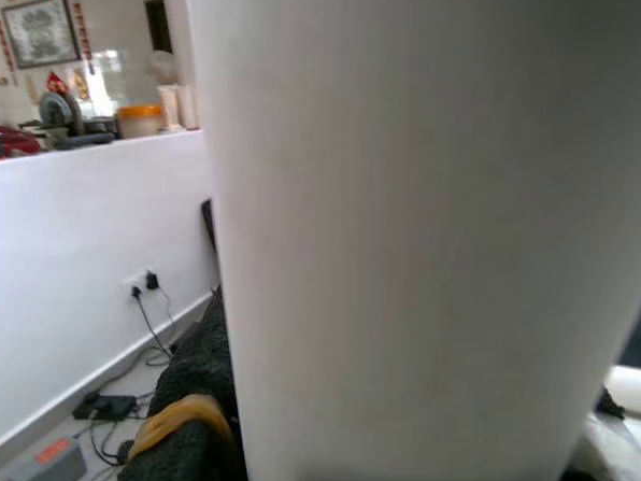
Pixel column 19, row 429 or pixel column 383, row 94, farther from camera?
My answer is pixel column 19, row 429.
How far is it from pixel column 502, row 86 over to pixel column 330, row 303? No need to be exact.
It comes to 1 inch.
camera to pixel column 331, row 324 distance pls
No need to be exact.
I'd say 2 inches.
What's the depth to pixel column 330, row 303? No need to be exact.
2 inches from the camera.
Using depth, how far is pixel column 19, row 429 from pixel column 331, row 324? No need to be exact.
I'd say 55 inches.
